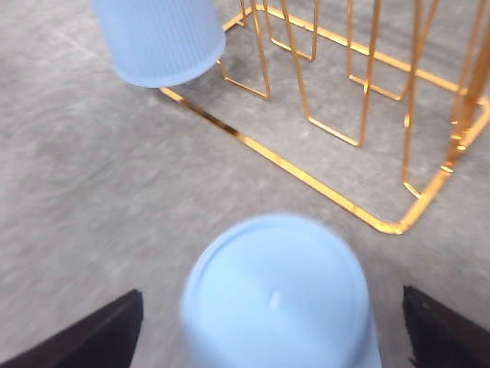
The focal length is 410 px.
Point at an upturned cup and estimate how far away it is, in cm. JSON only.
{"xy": [279, 319], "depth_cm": 12.1}
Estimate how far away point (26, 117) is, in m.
0.343
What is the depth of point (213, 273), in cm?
13.1
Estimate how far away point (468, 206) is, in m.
0.249
